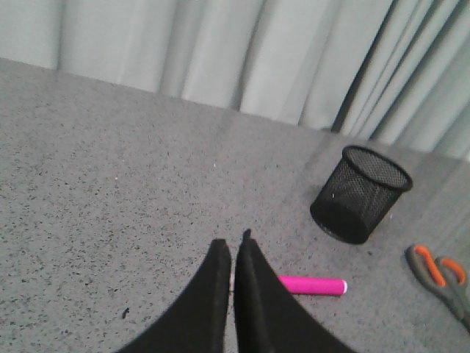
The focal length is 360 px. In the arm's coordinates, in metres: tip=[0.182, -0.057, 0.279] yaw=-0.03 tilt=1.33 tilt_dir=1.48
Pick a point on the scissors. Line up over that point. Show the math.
Scissors: pixel (443, 276)
Spot straight below the gripper: below the picture
Error right in the picture ≈ 0.322 m
Error up in the picture ≈ 0.209 m
Picture right, in the arm's axes = (cos(yaw), sin(yaw)) = (cos(-0.03), sin(-0.03)) = (1.000, -0.030)
Picture up, in the arm's axes = (-sin(yaw), cos(yaw)) = (0.030, 1.000)
Move = error right × picture right + error up × picture up = 0.322 × (1.000, -0.030) + 0.209 × (0.030, 1.000) = (0.328, 0.199) m
New position = tip + move = (0.182, -0.057) + (0.328, 0.199) = (0.510, 0.142) m
Length of the move = √(0.328² + 0.199²) = 0.384 m
Already lined up (within 0.02 m)? 0.384 ≥ 0.02, so no
